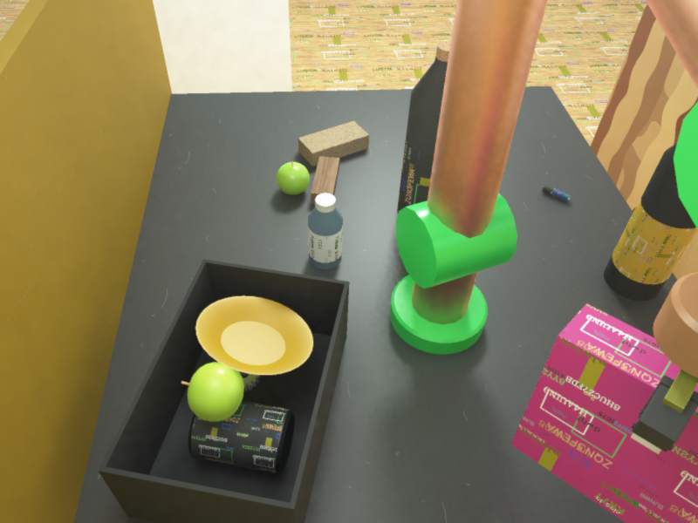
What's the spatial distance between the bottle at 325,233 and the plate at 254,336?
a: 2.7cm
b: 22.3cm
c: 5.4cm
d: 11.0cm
b
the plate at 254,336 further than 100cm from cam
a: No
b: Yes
a
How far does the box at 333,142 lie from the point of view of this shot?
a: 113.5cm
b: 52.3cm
a
